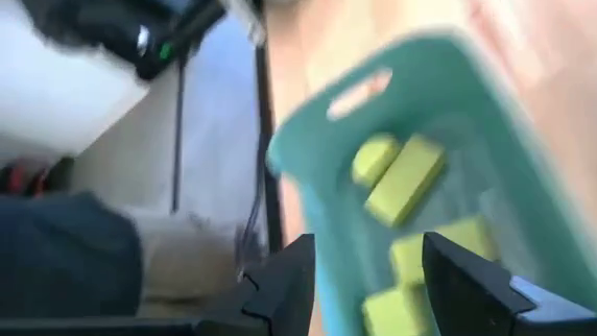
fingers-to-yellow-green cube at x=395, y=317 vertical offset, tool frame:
0.093 meters down
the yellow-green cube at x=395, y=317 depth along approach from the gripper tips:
0.073 meters
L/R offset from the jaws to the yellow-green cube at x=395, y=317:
0.024 meters to the right
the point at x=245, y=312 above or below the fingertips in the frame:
below
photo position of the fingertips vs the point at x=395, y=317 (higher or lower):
higher
